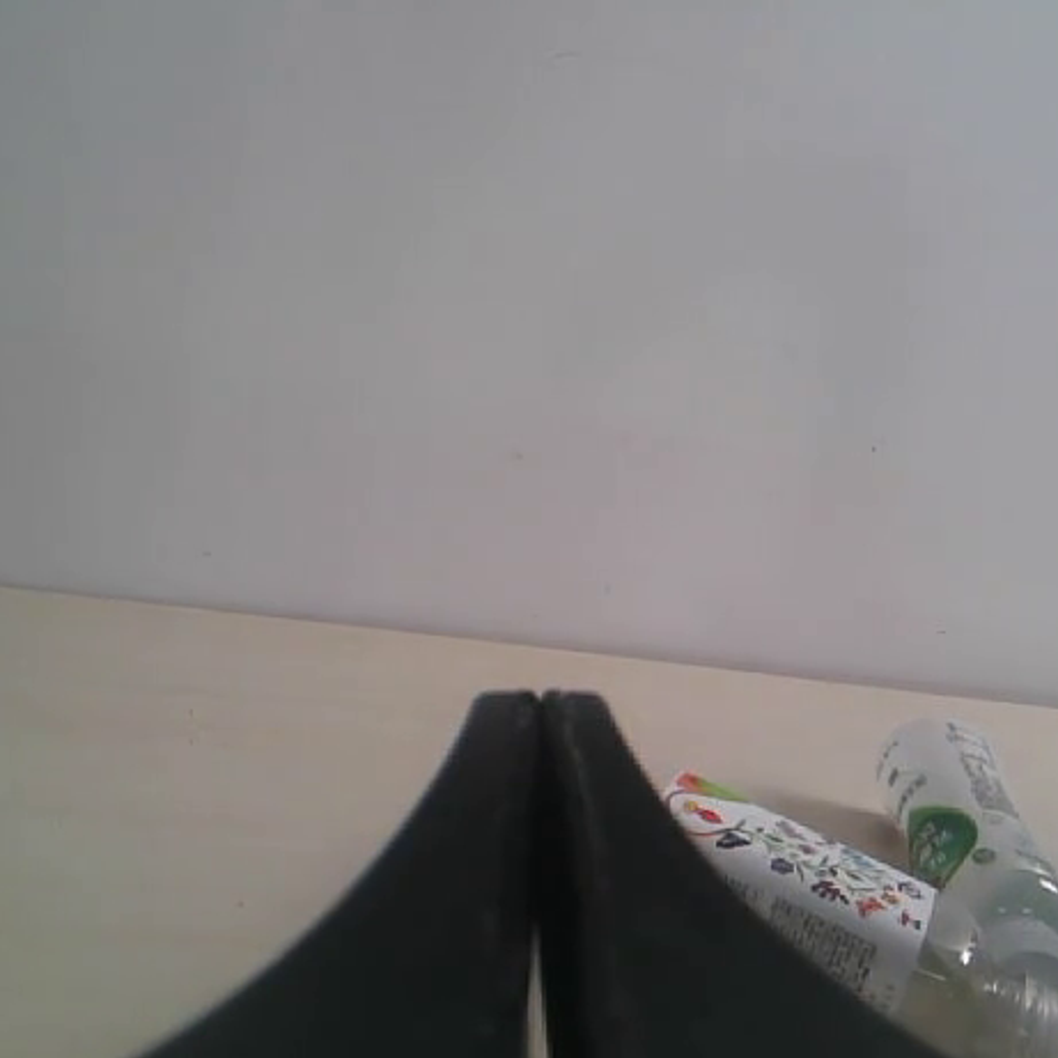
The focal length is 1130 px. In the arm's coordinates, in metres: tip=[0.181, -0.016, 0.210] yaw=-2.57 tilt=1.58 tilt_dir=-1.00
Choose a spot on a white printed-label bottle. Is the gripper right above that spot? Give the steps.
White printed-label bottle: at (818, 891)
Where the gripper would land: below the image
Offset right in the image ≈ 0.147 m
Offset up in the image ≈ 0.253 m
Image right, in the arm's axes = (cos(yaw), sin(yaw)) = (cos(-2.57), sin(-2.57)) = (-0.841, -0.541)
Image up, in the arm's axes = (-sin(yaw), cos(yaw)) = (0.541, -0.841)
Move = offset right × image right + offset up × image up = 0.147 × (-0.841, -0.541) + 0.253 × (0.541, -0.841) = (0.013, -0.292) m
Target = tip + move = (0.181, -0.016) + (0.013, -0.292) = (0.194, -0.308) m
Length of the move = √(0.013² + (-0.292)²) = 0.292 m
Lined up (within 0.02 m)? 0.292 ≥ 0.02, so no
